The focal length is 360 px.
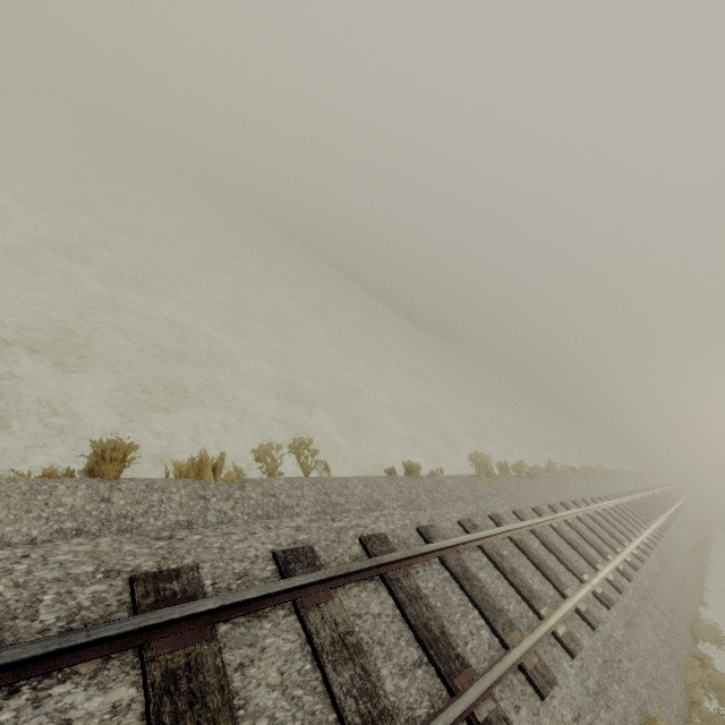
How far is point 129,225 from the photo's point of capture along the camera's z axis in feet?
53.7

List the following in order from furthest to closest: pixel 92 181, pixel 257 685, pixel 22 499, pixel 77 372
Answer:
pixel 92 181 > pixel 77 372 > pixel 22 499 > pixel 257 685

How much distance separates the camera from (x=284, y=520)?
4.79 meters

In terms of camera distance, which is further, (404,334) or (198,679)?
(404,334)

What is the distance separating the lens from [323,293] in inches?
1172

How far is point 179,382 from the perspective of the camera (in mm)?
8266

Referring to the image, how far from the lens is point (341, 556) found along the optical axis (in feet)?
15.1

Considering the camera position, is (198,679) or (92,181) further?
(92,181)

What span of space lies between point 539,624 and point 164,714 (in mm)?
5377

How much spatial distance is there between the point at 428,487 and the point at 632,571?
7.32 meters

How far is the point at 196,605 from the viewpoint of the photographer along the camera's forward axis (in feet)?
9.66

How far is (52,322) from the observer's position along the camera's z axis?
7.59 meters

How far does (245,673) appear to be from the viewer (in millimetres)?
2939

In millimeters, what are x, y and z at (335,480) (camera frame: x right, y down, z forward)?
(-464, 2064, 6320)

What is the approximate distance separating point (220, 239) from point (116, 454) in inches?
971

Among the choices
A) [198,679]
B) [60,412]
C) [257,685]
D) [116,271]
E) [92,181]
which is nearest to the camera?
[198,679]

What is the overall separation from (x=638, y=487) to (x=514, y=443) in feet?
46.7

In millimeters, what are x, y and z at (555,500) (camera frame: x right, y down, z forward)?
(6473, 4613, 12148)

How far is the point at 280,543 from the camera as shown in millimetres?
4258

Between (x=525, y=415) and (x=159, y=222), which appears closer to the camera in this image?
(x=159, y=222)
